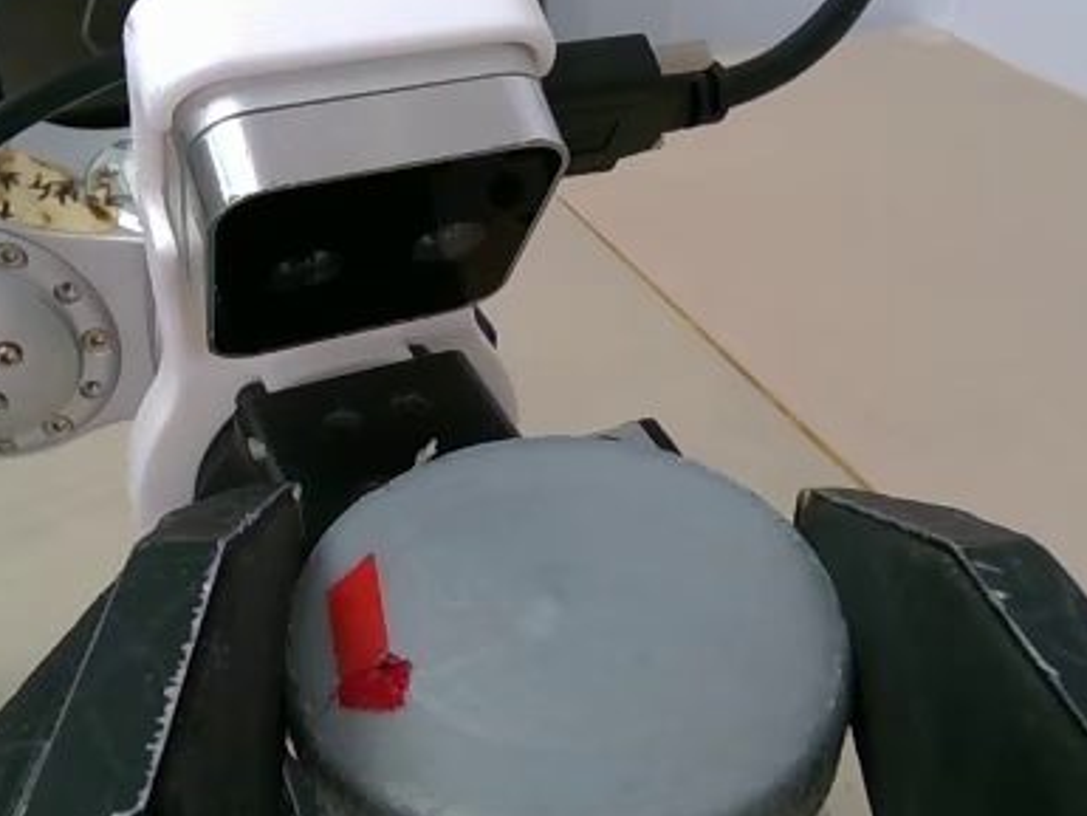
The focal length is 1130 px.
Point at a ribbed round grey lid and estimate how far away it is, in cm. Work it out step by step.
Position in the image: (563, 687)
Edges: (291, 668), (844, 698)
Apparent size = √((844 − 291)² + (698 − 668)²) = 554 px
True size ≈ 4.2 cm
Distance = focal length × true size / apparent size = 1130 × 4.2 / 554 = 8.6 cm
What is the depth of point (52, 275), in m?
0.221
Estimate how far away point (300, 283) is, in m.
0.139
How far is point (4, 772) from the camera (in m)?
0.062
